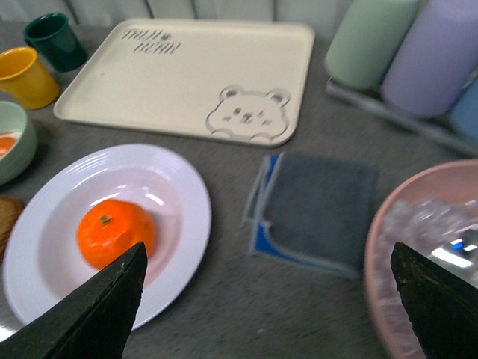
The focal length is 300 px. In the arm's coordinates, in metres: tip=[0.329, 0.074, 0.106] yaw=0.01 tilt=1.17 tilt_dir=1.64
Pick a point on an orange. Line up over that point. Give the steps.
Orange: at (115, 224)
Spot straight below the gripper: (277, 347)
Error right in the image ≈ -0.147 m
Error up in the image ≈ 0.095 m
Image right, in the arm's axes = (cos(yaw), sin(yaw)) = (cos(0.01), sin(0.01)) = (1.000, 0.010)
Image up, in the arm's axes = (-sin(yaw), cos(yaw)) = (-0.010, 1.000)
Move = error right · image right + error up · image up = -0.147 · (1.000, 0.010) + 0.095 · (-0.010, 1.000) = (-0.148, 0.094) m
Target = tip + move = (0.329, 0.074) + (-0.148, 0.094) = (0.181, 0.168) m
Length of the move = √((-0.148)² + 0.094²) = 0.175 m
Lined up before the move (within 0.02 m)? 0.175 ≥ 0.02, so no
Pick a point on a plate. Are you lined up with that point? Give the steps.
Plate: at (45, 265)
Spot straight below the gripper: (277, 347)
Error right in the image ≈ -0.233 m
Error up in the image ≈ 0.070 m
Image right, in the arm's axes = (cos(yaw), sin(yaw)) = (cos(0.01), sin(0.01)) = (1.000, 0.010)
Image up, in the arm's axes = (-sin(yaw), cos(yaw)) = (-0.010, 1.000)
Move = error right · image right + error up · image up = -0.233 · (1.000, 0.010) + 0.070 · (-0.010, 1.000) = (-0.234, 0.068) m
Target = tip + move = (0.329, 0.074) + (-0.234, 0.068) = (0.095, 0.142) m
Length of the move = √((-0.234)² + 0.068²) = 0.244 m
Lined up (within 0.02 m)? 0.244 ≥ 0.02, so no
